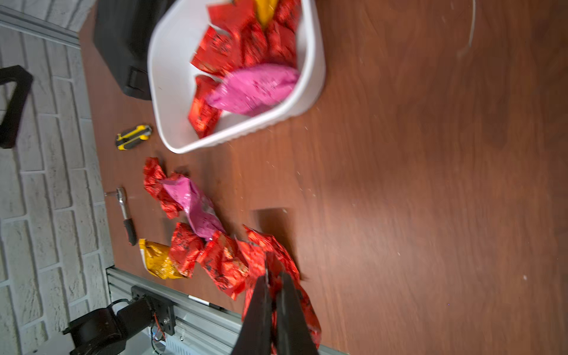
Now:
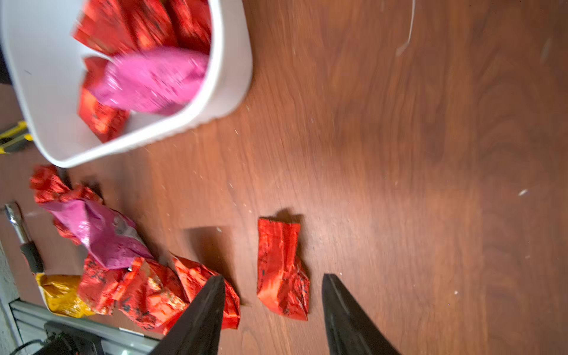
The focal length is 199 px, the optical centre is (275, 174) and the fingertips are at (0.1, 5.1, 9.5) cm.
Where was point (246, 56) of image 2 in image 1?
[322, 67]
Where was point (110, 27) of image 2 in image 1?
[217, 54]
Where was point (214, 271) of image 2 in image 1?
[280, 244]
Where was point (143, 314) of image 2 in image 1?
[219, 275]
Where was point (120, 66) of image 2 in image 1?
[232, 78]
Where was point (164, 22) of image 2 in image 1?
[263, 46]
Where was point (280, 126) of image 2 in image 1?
[346, 122]
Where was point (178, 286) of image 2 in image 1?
[246, 258]
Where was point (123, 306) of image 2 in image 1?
[206, 266]
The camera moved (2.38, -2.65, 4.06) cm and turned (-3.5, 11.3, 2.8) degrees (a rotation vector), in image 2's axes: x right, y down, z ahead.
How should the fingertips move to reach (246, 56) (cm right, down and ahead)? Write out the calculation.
Same point in image 1: (322, 67)
Lens distortion: small
Corrected for the turn = (322, 67) rotated by (3.5, -11.3, -2.8) degrees = (277, 52)
Shift in x = 277 - 246 = 31 px
Pixels from centre = 277 - 275 = 2 px
Depth = (focal length * move right - pixels from centre * move ahead) / shift = (199 * 2.38 - 2 * 4.06) / 31 = (473.62 - 8.12) / 31 = 465.5 / 31 = 15.0 cm
Right of the camera: about -2.1 cm
Down from the camera: about -8.3 cm
Offset = (right, down, depth) - fingertips = (-2.1, -8.3, 15.0) - (0.1, 5.1, 9.5) = (-2.2, -13.4, 5.5) cm
Would closing now pinch that exact spot? no
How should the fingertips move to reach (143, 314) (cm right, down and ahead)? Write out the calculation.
Same point in image 1: (219, 275)
Lens distortion: small
Corrected for the turn = (219, 275) rotated by (3.5, -11.3, -2.8) degrees = (181, 271)
Shift in y = 271 - 314 = -43 px
Pixels from centre = 271 - 174 = 97 px
Depth = (focal length * move down - pixels from centre * move ahead) / shift = (199 * (-2.65) - 97 * 4.06) / (-43) = (-527.35 - 393.82) / (-43) = -921.17 / (-43) = 21.4 cm
Right of the camera: about -14.2 cm
Down from the camera: about 14.1 cm
Offset = (right, down, depth) - fingertips = (-14.2, 14.1, 21.4) - (0.1, 5.1, 9.5) = (-14.3, 9.0, 11.9) cm
Would closing now pinch that exact spot? no
